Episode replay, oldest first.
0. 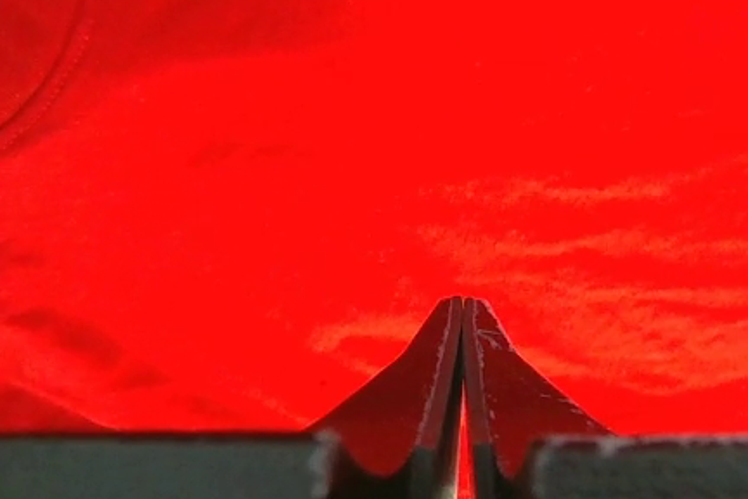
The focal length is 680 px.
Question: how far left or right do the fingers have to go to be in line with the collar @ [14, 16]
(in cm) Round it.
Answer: 9 to the left

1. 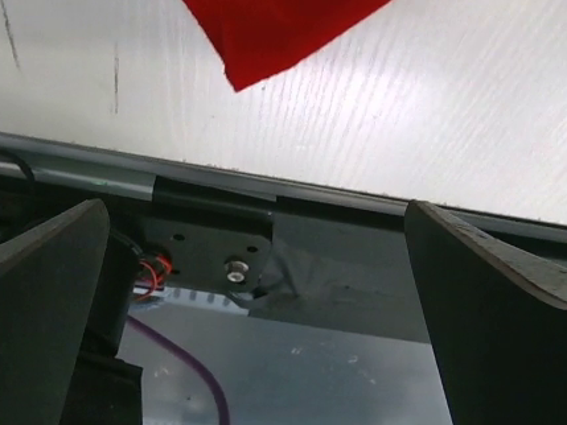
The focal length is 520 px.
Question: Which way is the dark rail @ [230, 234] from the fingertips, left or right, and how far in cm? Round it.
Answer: 1 to the left

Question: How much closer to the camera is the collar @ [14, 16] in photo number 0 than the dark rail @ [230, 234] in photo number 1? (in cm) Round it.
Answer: 14

